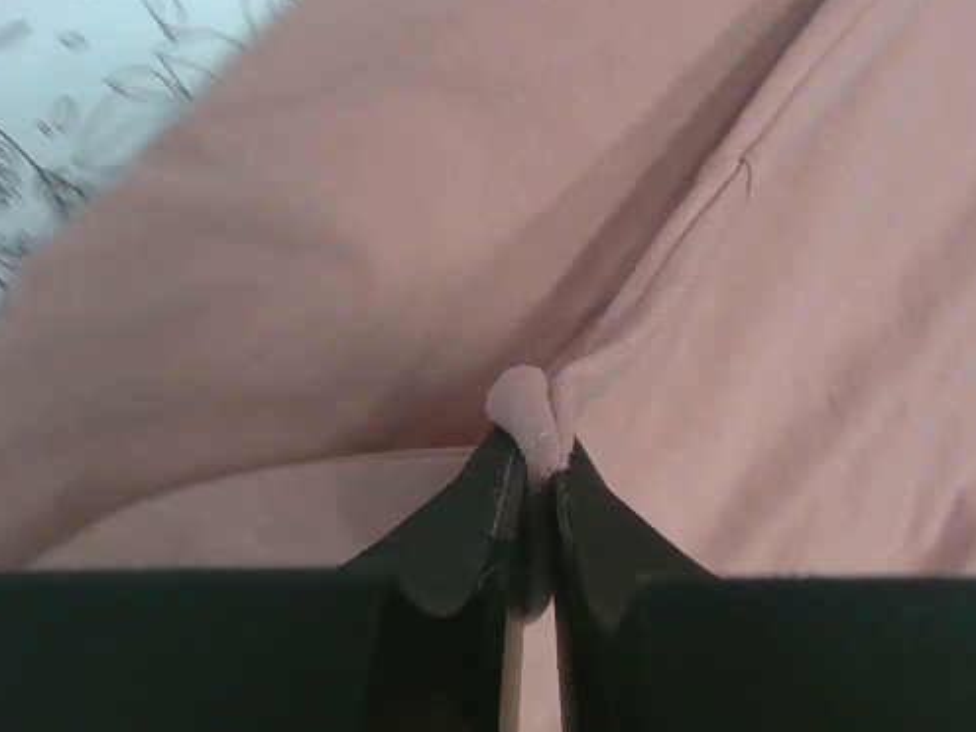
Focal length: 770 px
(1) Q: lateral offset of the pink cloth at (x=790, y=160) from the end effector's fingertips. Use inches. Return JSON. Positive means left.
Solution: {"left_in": -2.7}
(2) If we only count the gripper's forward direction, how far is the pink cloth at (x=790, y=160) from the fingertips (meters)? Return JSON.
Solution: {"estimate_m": 0.089}
